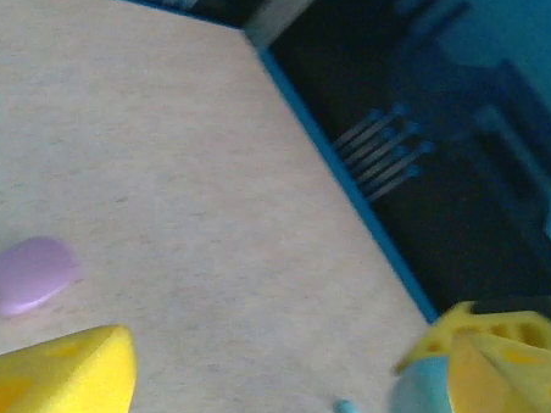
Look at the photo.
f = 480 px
Estimate depth: the surface at x=432, y=374.
[A] 91 mm
[B] 171 mm
Answer: B
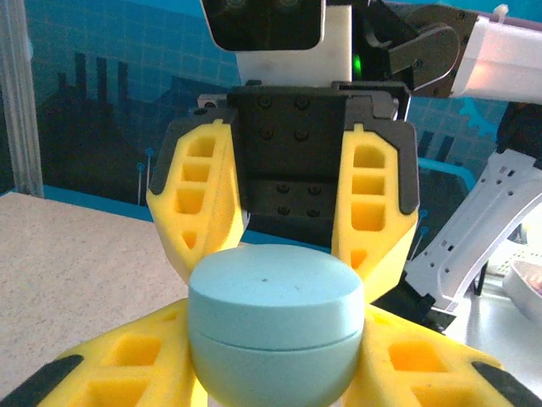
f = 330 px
Estimate depth: the surface at x=221, y=370.
[A] 63 mm
[B] 34 mm
Answer: A
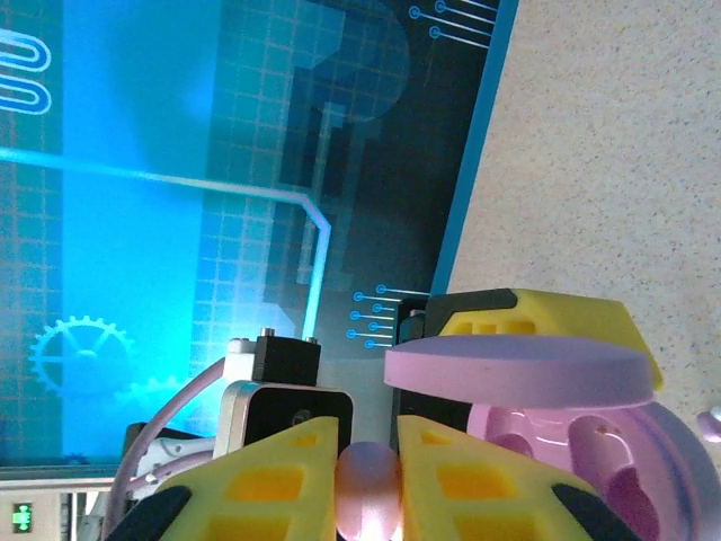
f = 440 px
Estimate depth: the surface at x=97, y=453.
[A] 513 mm
[B] 760 mm
Answer: B
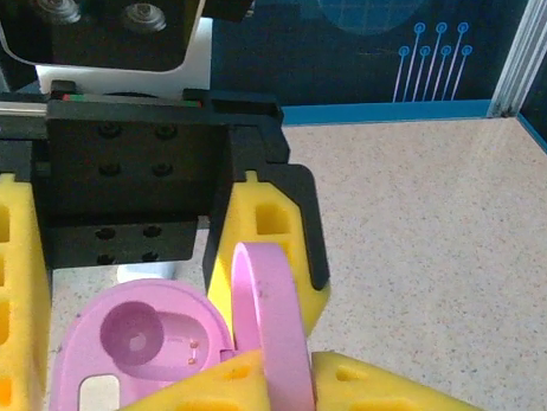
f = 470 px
Estimate depth: the surface at x=179, y=213.
[A] 346 mm
[B] 165 mm
Answer: B
